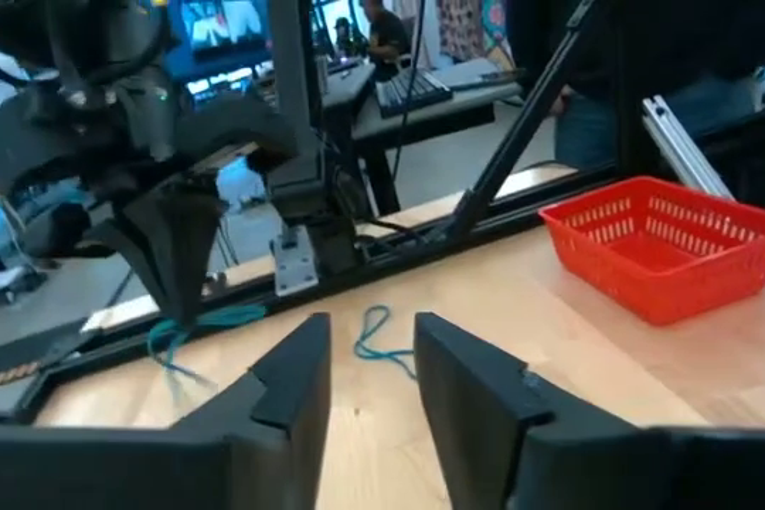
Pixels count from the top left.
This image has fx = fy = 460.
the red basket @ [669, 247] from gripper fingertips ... 16.9 in.
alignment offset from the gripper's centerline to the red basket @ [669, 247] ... Right 11.6 in and down 3.0 in.
